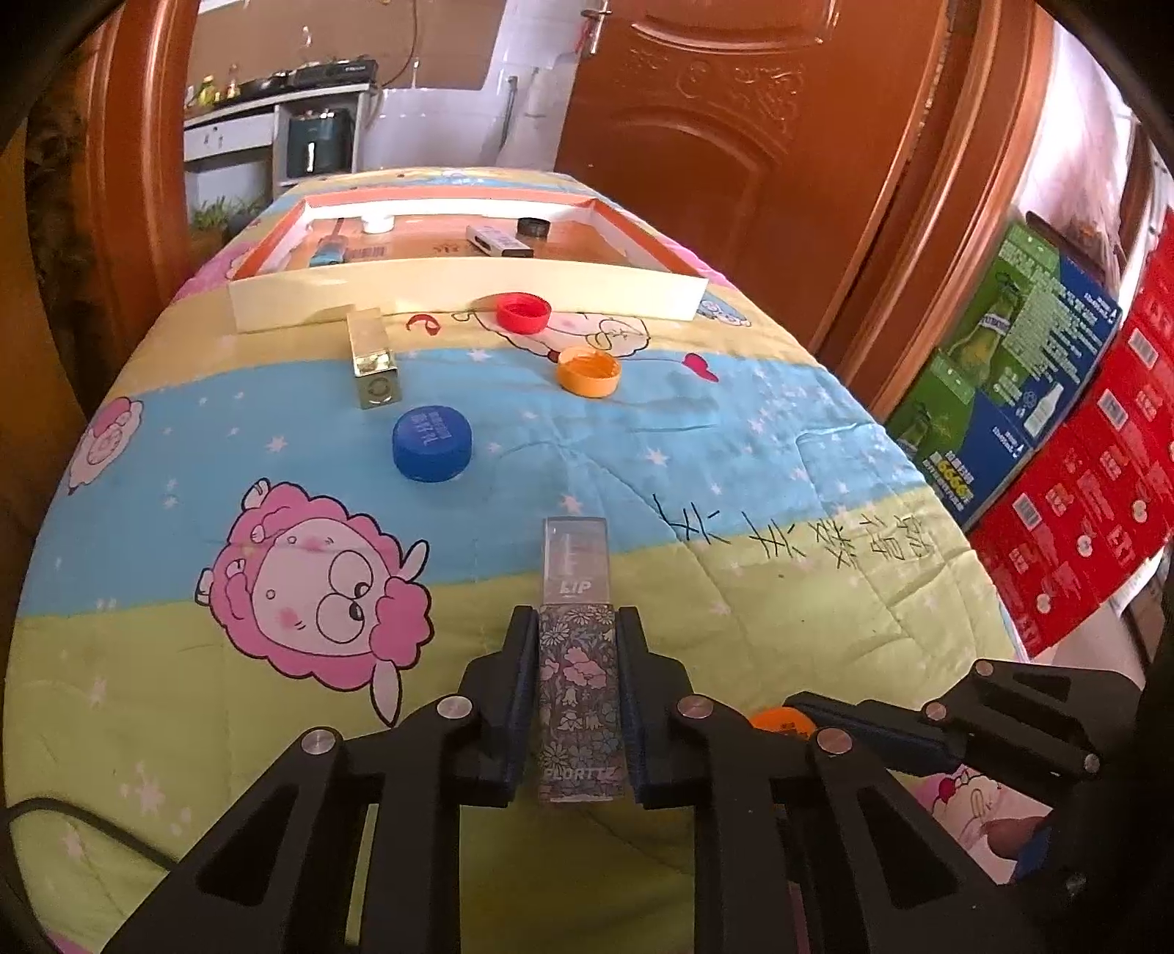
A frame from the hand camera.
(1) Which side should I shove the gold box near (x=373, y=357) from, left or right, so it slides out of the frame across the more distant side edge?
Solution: left
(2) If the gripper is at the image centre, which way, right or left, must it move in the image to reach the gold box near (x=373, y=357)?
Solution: left
